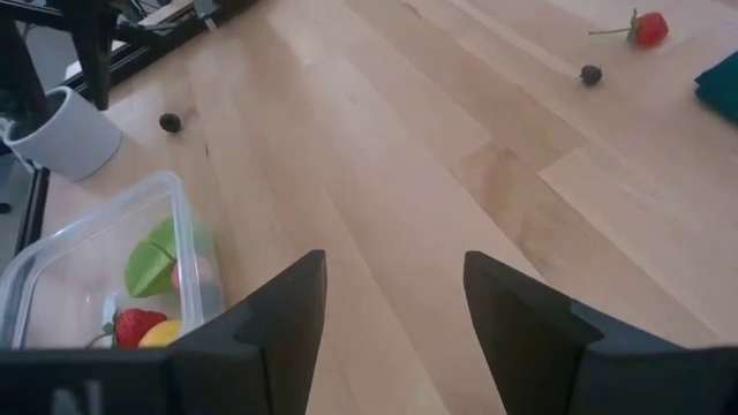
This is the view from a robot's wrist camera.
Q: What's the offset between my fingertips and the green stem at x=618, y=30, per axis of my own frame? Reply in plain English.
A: Estimate: 8.1 inches right, 3.4 inches up and 10.1 inches forward.
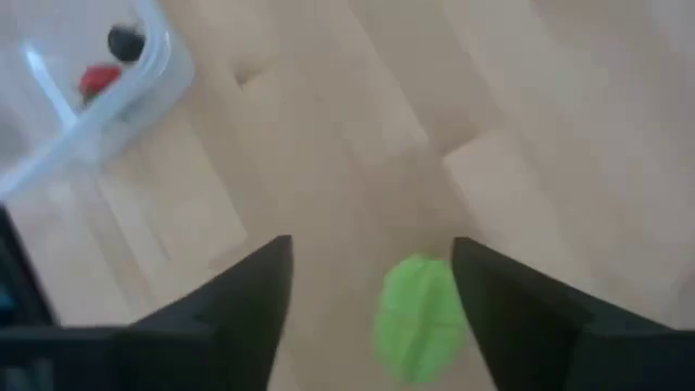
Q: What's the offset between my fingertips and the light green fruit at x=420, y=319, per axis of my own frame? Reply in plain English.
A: Estimate: 1.2 inches right, 2.9 inches down and 2.3 inches forward.
